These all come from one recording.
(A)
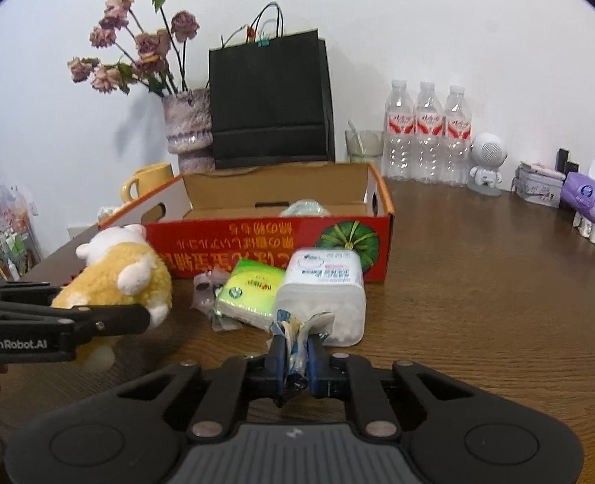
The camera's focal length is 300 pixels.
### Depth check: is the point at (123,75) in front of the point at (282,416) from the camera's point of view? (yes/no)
no

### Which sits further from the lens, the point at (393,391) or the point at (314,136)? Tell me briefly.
That would be the point at (314,136).

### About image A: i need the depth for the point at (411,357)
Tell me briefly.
The depth is 8 inches.

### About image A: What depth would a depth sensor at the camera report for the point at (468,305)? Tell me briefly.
Its depth is about 9 inches.

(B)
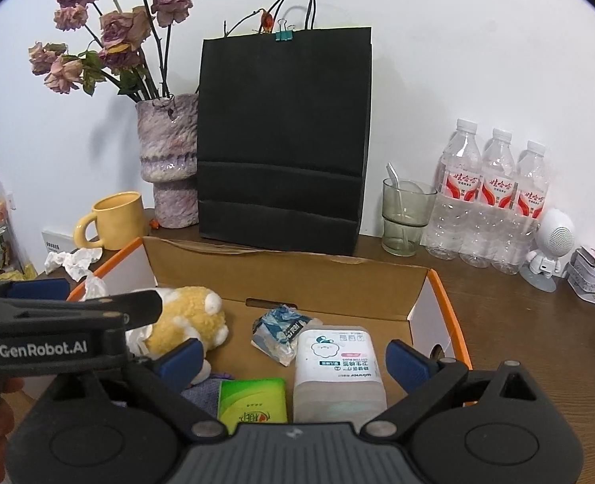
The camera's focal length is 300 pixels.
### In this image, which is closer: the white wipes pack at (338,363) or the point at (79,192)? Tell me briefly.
The nearer one is the white wipes pack at (338,363).

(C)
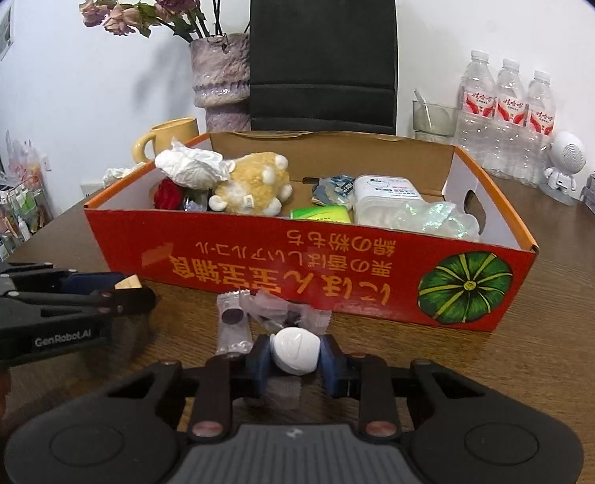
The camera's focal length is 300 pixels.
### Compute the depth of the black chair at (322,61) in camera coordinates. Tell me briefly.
Its depth is about 17 inches.

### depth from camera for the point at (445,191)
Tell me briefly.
14 inches.

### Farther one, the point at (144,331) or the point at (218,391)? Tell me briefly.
The point at (144,331) sits farther back.

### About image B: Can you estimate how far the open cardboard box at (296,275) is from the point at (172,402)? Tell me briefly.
Straight line: 10 inches.

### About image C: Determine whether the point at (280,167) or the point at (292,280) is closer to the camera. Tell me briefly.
I'd say the point at (292,280).

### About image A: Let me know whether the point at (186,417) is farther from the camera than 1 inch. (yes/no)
yes

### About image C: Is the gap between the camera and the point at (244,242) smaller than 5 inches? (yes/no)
no

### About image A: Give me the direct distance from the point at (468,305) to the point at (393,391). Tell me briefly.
Straight line: 8 inches.

